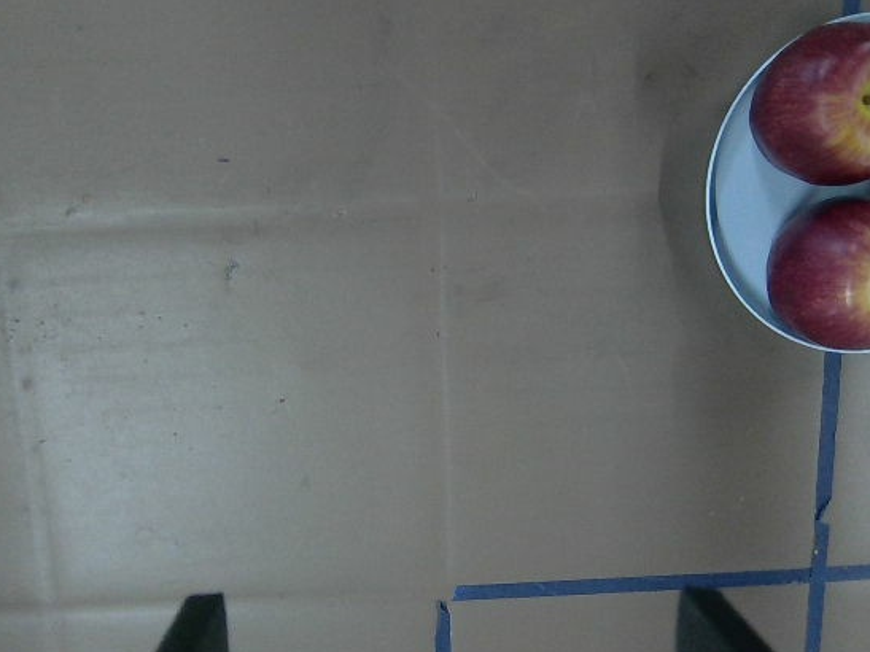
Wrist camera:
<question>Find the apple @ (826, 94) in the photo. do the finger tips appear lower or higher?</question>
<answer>The finger tips are lower in the photo.</answer>
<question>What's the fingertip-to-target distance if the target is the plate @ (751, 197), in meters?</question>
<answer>Something like 0.342 meters.</answer>
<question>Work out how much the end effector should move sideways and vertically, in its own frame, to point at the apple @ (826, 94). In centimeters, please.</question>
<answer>Move 18.7 centimeters right and 15.4 centimeters up.</answer>
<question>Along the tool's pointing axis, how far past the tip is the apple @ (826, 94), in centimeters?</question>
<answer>Something like 19.9 centimeters.</answer>
